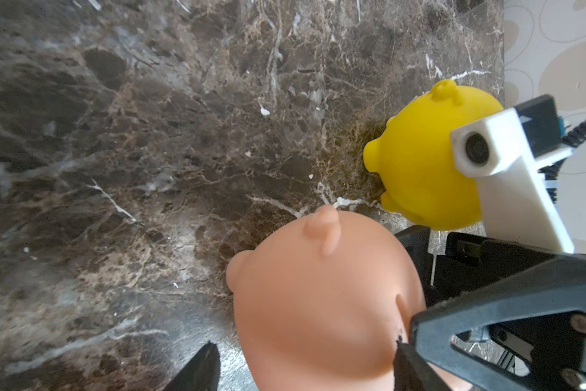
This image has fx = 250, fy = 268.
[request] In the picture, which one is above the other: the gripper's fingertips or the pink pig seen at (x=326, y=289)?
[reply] the pink pig seen at (x=326, y=289)
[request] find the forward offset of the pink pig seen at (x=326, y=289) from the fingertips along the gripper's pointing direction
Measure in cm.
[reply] 1.8 cm
